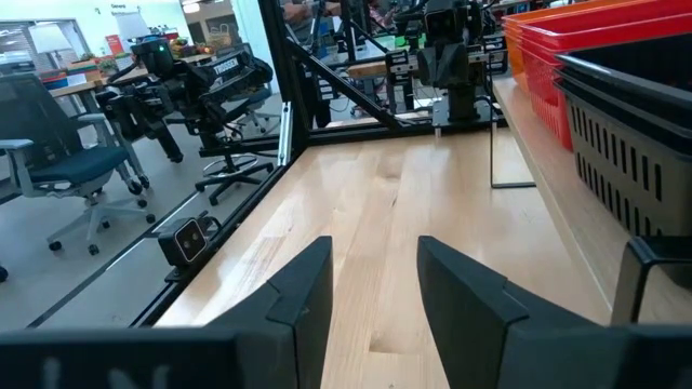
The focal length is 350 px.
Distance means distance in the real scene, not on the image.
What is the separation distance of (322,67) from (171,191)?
3078 mm

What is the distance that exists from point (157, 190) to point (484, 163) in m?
3.485

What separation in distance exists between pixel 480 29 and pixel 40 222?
4106 millimetres

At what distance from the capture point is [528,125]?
0.272 m

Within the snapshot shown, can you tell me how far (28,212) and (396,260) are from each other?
454.6 cm

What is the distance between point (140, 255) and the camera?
2378 mm

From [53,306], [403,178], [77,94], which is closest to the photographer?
[403,178]

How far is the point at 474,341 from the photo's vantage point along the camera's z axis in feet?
0.234

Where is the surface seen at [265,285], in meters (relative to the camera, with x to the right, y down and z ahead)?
(-0.016, 0.019, 0.072)

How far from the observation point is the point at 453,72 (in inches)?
24.43

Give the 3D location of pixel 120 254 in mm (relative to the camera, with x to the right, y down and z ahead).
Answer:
(-1581, 415, 2444)

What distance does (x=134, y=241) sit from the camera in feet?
8.470

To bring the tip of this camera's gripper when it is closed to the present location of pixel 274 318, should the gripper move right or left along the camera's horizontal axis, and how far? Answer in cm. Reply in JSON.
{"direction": "left", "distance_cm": 2.3}

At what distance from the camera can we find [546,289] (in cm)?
31.5

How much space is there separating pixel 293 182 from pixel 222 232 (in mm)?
179

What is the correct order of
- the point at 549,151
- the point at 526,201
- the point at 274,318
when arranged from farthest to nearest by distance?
the point at 526,201 > the point at 549,151 > the point at 274,318

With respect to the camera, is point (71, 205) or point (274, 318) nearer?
point (274, 318)

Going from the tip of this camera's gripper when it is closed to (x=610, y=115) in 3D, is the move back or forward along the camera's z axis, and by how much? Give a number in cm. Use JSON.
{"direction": "forward", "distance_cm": 2.3}

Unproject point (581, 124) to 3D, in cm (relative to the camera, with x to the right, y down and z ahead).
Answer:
(11.4, -3.4, 16.8)

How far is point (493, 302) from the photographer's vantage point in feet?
0.219

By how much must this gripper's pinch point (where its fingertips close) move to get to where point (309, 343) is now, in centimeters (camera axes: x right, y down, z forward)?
(-1.7, 1.0, -4.1)

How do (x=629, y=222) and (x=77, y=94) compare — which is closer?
(x=629, y=222)

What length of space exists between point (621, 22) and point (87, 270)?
2903 millimetres

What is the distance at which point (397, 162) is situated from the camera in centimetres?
64.1

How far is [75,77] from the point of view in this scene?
3106 millimetres

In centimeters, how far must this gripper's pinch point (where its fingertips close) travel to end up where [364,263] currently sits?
29.2

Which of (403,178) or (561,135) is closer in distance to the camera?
(561,135)
